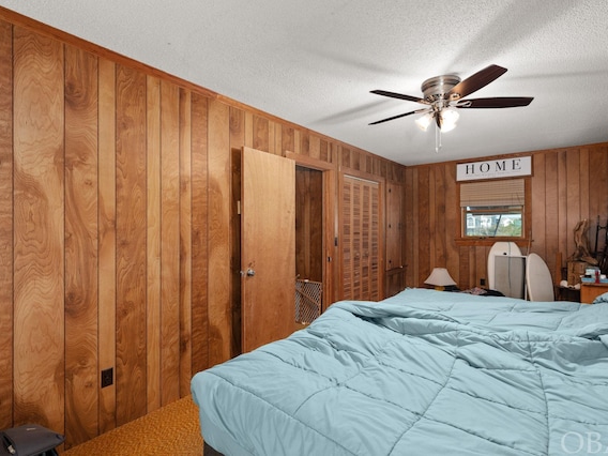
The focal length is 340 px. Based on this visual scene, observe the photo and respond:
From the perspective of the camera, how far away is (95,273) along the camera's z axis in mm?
2114

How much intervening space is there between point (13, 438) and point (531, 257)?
15.8 feet

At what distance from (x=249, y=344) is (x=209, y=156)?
159 centimetres

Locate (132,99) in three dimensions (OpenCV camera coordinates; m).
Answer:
(-1.14, -0.86, 2.30)

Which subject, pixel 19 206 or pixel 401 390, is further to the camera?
pixel 19 206

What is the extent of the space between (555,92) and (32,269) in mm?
3741

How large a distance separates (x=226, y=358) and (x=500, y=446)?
90.7 inches

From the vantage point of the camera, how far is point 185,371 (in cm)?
260

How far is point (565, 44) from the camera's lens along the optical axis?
1951 millimetres

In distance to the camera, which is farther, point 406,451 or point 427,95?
point 427,95

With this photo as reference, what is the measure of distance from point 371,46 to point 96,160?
180 cm

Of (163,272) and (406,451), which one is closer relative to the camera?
(406,451)

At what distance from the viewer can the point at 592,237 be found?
420 centimetres

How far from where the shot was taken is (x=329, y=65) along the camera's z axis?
2.26m

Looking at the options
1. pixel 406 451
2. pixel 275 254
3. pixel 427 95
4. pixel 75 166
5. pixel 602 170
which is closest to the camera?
pixel 406 451

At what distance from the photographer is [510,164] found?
4.71 meters

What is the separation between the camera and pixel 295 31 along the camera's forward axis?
1.89 m

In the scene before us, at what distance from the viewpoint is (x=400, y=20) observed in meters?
1.77

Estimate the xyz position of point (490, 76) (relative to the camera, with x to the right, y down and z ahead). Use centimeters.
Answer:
(102, -83, 187)

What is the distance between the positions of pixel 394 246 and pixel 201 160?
3.51 m

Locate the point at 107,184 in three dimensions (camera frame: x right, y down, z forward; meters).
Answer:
(-1.24, -0.27, 2.18)

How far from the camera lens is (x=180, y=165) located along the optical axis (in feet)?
8.41

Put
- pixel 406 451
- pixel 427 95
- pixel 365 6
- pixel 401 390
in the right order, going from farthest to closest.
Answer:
pixel 427 95
pixel 365 6
pixel 401 390
pixel 406 451
